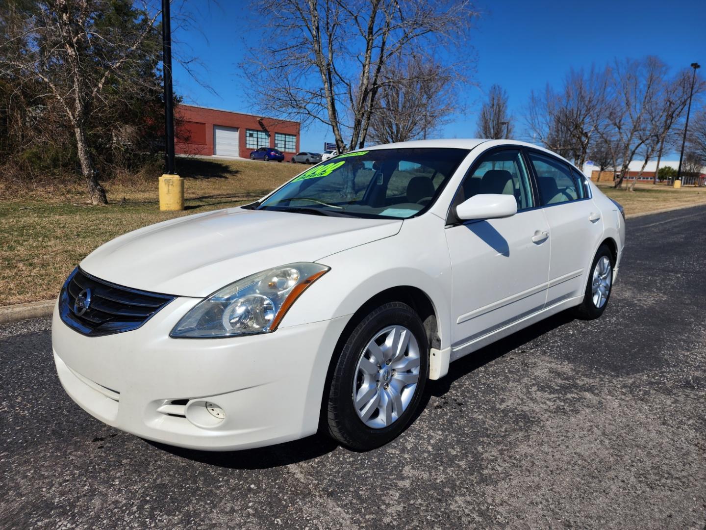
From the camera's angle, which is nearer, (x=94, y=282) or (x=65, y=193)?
(x=94, y=282)

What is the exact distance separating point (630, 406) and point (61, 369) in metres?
3.19

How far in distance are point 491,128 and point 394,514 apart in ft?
104

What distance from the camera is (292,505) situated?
220 centimetres

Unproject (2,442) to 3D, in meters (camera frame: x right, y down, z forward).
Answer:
(-1.79, 0.91, 2.66)

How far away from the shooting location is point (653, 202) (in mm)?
23500

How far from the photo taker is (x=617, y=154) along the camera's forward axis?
141 feet

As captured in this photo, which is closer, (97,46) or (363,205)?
(363,205)

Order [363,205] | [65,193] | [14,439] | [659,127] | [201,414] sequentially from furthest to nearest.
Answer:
1. [659,127]
2. [65,193]
3. [363,205]
4. [14,439]
5. [201,414]

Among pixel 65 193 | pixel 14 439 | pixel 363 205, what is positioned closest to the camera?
pixel 14 439

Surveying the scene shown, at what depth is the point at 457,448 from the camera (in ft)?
8.72

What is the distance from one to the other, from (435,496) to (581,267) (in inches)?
104

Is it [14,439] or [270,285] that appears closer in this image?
[270,285]

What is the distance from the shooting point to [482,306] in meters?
3.14

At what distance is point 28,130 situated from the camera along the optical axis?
51.8ft

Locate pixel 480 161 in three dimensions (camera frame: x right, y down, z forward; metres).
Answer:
(0.84, -0.68, 3.44)

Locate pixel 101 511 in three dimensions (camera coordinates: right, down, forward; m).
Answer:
(-1.03, 1.01, 2.14)

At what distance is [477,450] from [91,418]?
2.11 metres

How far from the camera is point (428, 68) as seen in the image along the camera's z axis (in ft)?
50.7

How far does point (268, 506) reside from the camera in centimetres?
219

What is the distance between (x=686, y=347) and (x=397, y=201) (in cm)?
275

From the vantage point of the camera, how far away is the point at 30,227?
9.07 meters

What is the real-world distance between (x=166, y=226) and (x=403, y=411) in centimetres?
187
